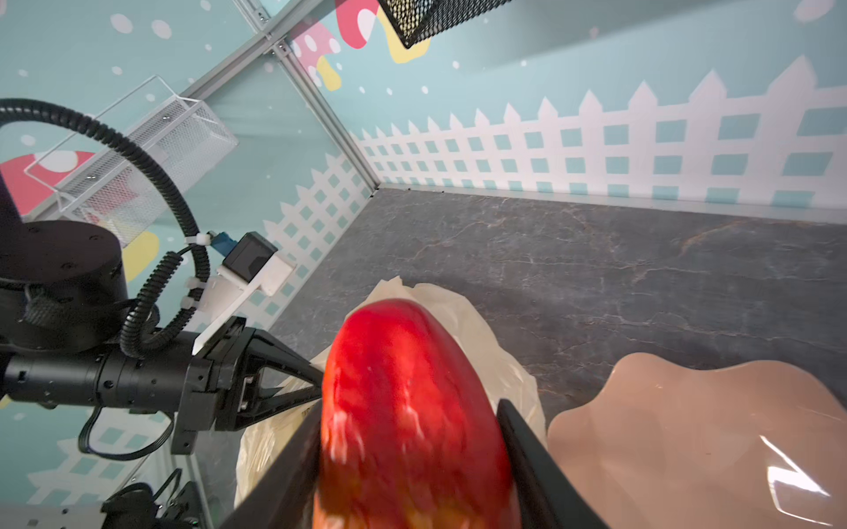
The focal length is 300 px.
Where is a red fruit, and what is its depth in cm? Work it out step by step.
Position in the image: (402, 357)
Edge pixels: (322, 413), (494, 413)
Size in the image = 494 - 322 = 172 px
Actual size ≈ 4.5 cm
Depth = focal length · actual size / size in the image = 300 · 4.5 / 172 = 7.8 cm
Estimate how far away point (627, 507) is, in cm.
26.1
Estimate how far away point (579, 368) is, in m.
0.357
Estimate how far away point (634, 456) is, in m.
0.274
